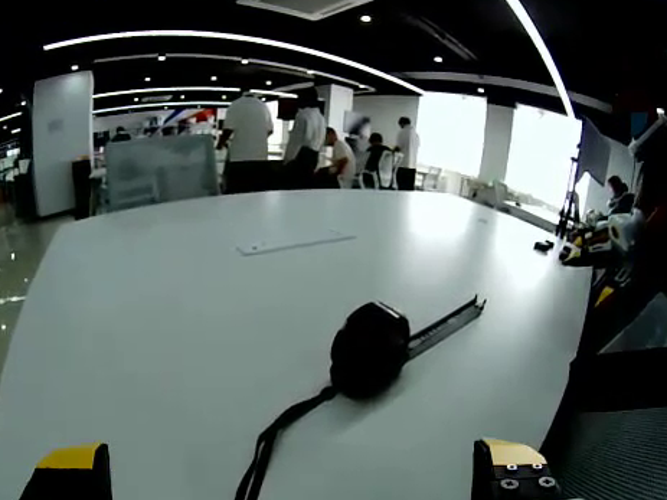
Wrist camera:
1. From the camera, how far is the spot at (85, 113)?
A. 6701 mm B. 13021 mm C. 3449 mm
C
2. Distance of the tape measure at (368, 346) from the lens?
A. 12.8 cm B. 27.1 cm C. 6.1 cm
B
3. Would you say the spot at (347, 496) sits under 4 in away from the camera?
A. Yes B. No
B
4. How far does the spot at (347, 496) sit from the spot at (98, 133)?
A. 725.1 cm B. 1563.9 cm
A
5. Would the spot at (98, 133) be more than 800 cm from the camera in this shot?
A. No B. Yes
A
